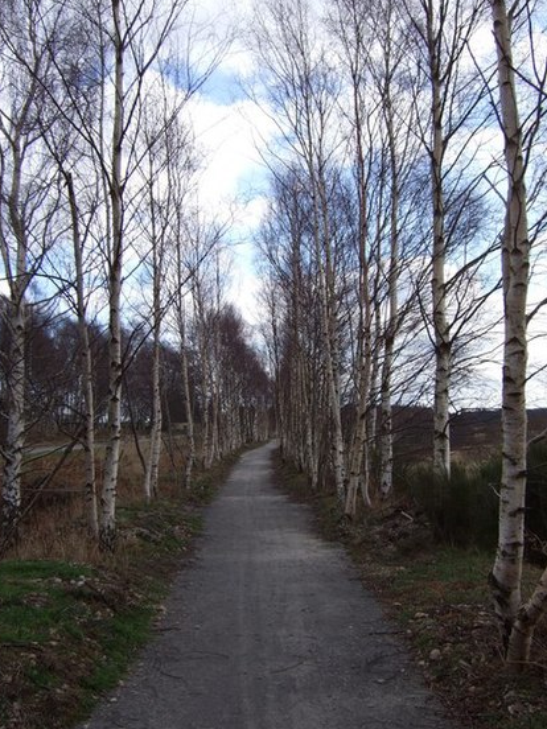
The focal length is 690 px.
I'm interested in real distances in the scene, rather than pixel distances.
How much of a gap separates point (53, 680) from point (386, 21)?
11094 mm

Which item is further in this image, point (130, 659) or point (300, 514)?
point (300, 514)

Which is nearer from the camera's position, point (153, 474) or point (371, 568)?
point (371, 568)

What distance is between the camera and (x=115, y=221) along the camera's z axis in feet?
27.4

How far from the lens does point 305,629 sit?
630 cm

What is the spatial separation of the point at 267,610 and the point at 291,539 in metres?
5.08

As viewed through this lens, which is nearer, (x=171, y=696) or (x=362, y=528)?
(x=171, y=696)

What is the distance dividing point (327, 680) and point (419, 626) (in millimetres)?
1358

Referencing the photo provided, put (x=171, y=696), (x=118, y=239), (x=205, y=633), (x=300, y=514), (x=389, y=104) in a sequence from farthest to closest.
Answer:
(x=300, y=514) > (x=389, y=104) > (x=118, y=239) > (x=205, y=633) > (x=171, y=696)

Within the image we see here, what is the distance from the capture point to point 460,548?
9.06 meters

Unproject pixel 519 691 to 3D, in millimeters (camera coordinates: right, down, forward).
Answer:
(1490, 1977, 4210)

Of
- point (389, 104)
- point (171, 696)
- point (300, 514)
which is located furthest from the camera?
point (300, 514)

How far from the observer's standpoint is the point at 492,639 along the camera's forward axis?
5.01 metres

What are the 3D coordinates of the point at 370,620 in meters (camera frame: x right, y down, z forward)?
(0.92, 2.41, 6.57)

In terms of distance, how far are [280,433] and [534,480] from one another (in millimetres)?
38679

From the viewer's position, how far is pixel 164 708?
4.47 meters

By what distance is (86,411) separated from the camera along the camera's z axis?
9808 millimetres

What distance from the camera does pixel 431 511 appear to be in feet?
31.6

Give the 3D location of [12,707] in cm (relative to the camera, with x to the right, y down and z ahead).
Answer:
(-149, 196, 400)

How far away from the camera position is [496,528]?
356 inches

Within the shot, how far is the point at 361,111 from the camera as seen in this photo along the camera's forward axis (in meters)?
12.1

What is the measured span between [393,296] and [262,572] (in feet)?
25.8

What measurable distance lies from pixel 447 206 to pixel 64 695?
7.98 metres
